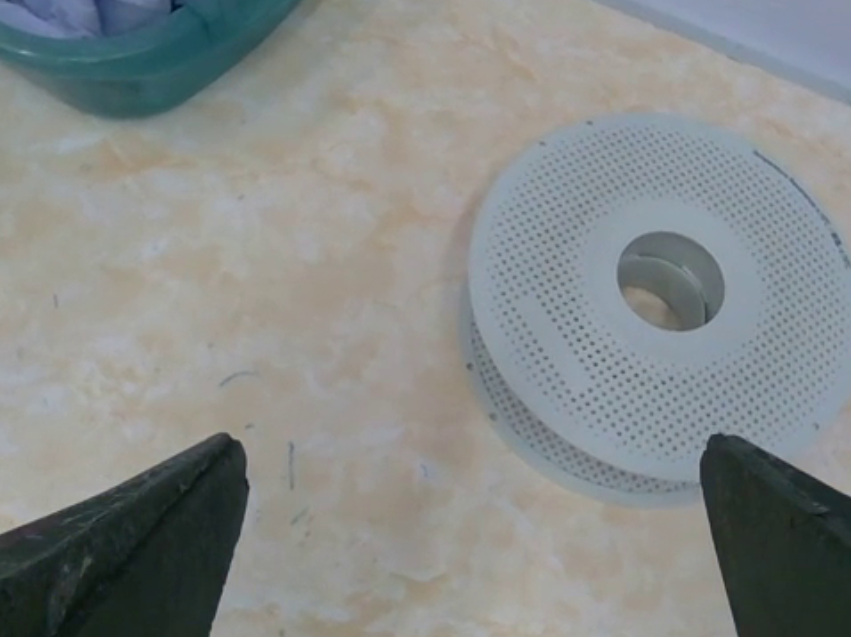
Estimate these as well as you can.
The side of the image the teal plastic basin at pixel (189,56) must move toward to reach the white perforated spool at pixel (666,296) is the right.
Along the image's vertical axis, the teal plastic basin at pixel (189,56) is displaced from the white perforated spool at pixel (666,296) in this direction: up.
